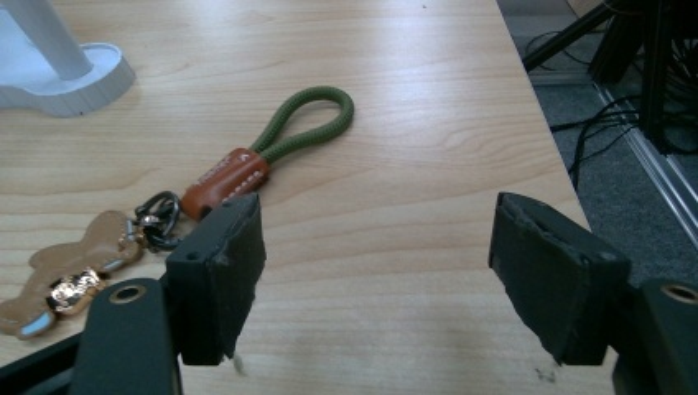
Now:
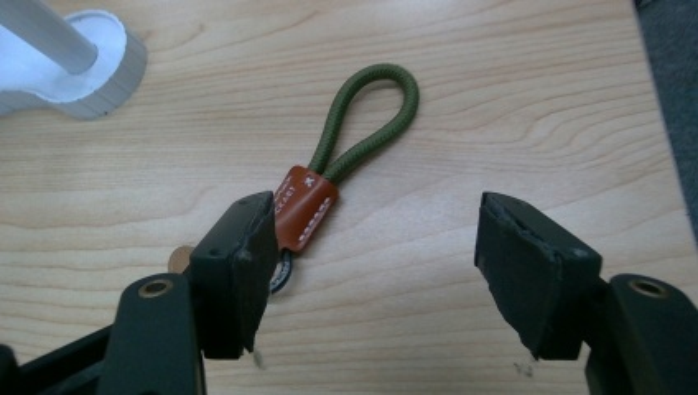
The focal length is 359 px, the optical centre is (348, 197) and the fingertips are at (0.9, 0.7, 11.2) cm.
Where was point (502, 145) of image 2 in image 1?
[421, 149]
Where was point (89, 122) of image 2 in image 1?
[63, 119]
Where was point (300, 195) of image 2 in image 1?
[235, 168]
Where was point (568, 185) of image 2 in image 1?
[477, 178]
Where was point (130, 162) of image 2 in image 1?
[88, 148]
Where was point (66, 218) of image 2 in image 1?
[4, 187]
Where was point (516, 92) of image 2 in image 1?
[435, 115]
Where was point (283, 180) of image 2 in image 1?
[222, 159]
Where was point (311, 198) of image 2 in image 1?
[245, 170]
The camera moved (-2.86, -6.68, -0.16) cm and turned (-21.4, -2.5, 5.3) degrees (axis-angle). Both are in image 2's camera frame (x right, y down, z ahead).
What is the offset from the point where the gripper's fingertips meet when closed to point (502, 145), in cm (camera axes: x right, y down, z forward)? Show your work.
Same point in image 1: (421, 149)
Lens distortion: small
Corrected for the turn = (421, 149) rotated by (21.4, 2.5, -5.3) degrees = (437, -12)
Disparity in y = -12 - 145 = -157 px
Pixels from centre = -12 - 197 = -209 px
Depth = (focal length * move down - pixels from centre * move ahead) / disparity = (359 * (-6.68) - (-209) * (-0.16)) / (-157) = (-2398.12 - 33.44) / (-157) = -2431.56 / (-157) = 15.5 cm
Right of the camera = (x - centre x) * depth / focal length = (502 - 348) * 15.5 / 359 = 6.6 cm
Down from the camera = (y - centre y) * depth / focal length = (145 - 197) * 15.5 / 359 = -2.2 cm
Offset = (right, down, depth) - fingertips = (6.6, -2.2, 15.5) - (0.9, 0.7, 11.2) = (5.7, -2.9, 4.3) cm
Would closing now pinch that exact spot? no
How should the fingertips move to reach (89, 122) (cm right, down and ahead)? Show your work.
Same point in image 1: (63, 119)
Lens distortion: small
Corrected for the turn = (63, 119) rotated by (21.4, 2.5, -5.3) degrees = (34, -4)
Disparity in y = -4 - 122 = -126 px
Pixels from centre = -4 - 197 = -201 px
Depth = (focal length * move down - pixels from centre * move ahead) / disparity = (359 * (-6.68) - (-201) * (-0.16)) / (-126) = (-2398.12 - 32.16) / (-126) = -2430.28 / (-126) = 19.3 cm
Right of the camera ≈ -14.1 cm
Down from the camera ≈ -4.1 cm
Offset = (right, down, depth) - fingertips = (-14.1, -4.1, 19.3) - (0.9, 0.7, 11.2) = (-15.0, -4.8, 8.1) cm
Would closing now pinch that exact spot? no
